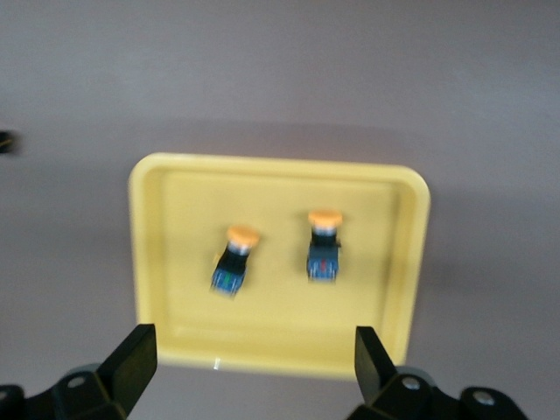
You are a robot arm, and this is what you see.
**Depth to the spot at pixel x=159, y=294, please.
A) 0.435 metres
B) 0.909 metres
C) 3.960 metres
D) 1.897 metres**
A

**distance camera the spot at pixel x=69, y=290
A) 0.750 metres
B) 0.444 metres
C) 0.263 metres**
B

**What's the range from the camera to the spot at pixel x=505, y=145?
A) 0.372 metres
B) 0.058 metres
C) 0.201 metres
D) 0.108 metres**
A

